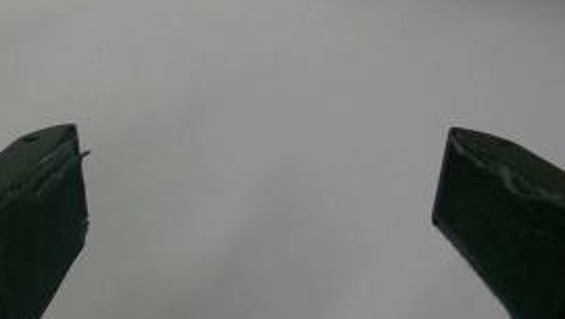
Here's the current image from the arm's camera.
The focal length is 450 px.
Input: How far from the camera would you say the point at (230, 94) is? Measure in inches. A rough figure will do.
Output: I'd estimate 8 inches.
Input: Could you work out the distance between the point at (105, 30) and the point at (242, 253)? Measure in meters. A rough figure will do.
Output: Looks like 0.14 meters.
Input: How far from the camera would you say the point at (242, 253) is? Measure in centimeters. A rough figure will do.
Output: That's 17 centimeters.
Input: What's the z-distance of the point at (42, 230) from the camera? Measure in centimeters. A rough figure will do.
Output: Around 8 centimeters.
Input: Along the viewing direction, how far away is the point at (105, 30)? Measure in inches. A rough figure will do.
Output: It's roughly 9 inches from the lens.
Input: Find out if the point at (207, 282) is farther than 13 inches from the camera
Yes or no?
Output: no
